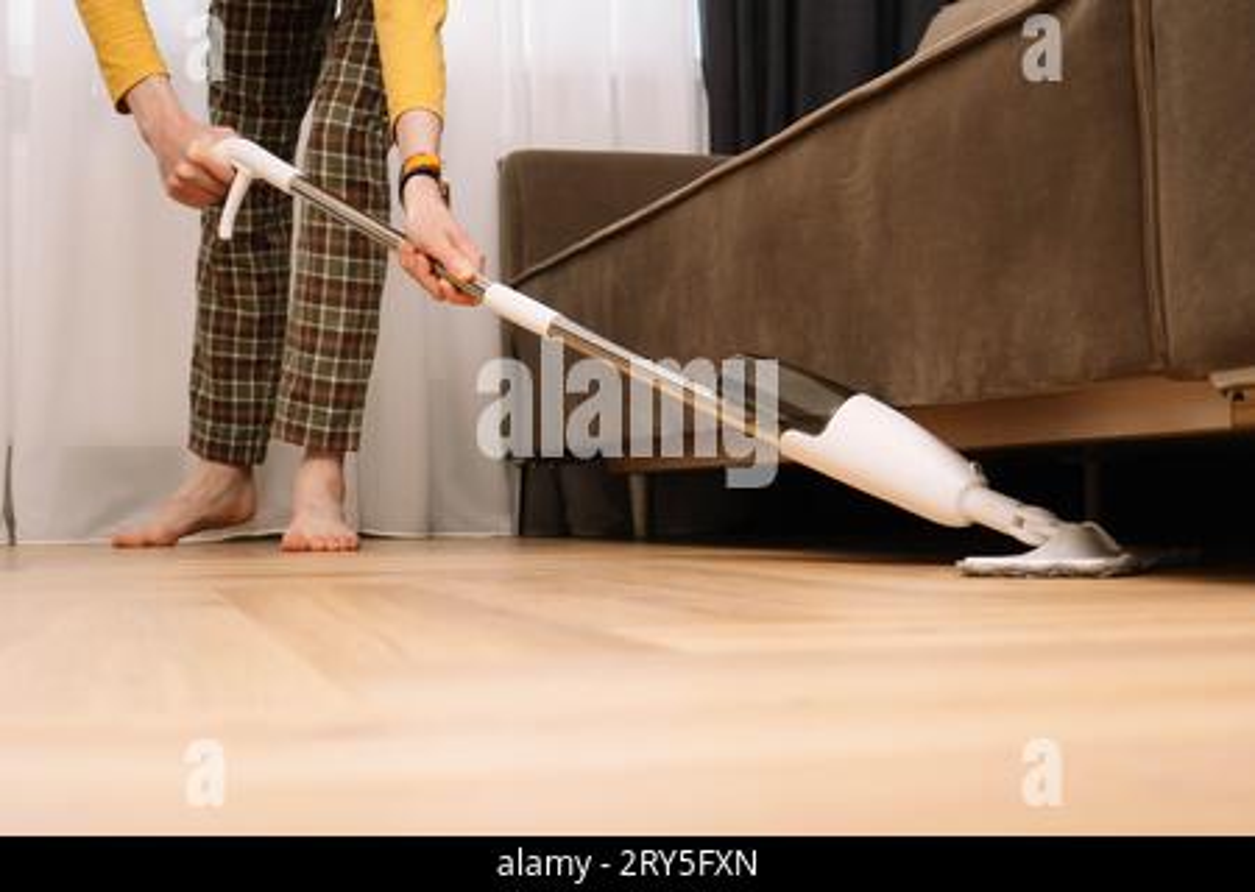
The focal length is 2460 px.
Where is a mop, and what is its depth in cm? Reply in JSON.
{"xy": [818, 447], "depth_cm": 293.8}
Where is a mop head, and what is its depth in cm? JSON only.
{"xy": [1063, 558], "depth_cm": 278.3}
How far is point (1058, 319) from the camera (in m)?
2.77
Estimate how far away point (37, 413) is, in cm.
435.9
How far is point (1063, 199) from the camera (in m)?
2.74
